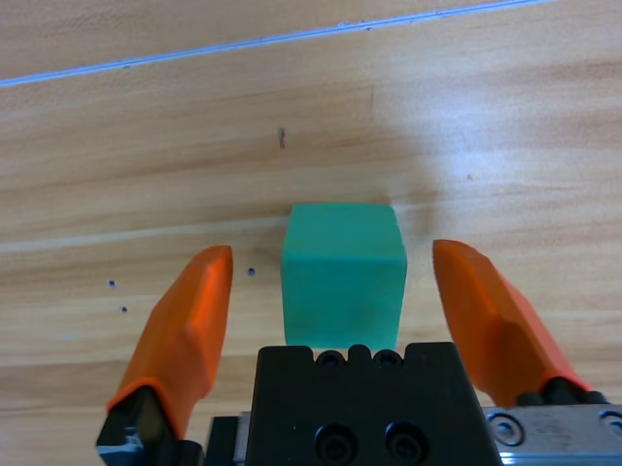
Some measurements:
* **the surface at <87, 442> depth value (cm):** 25
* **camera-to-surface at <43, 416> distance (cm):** 24
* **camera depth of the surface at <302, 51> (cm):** 13
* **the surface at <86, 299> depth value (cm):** 19
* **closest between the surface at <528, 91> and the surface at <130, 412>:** surface at <130, 412>
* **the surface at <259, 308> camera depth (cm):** 18
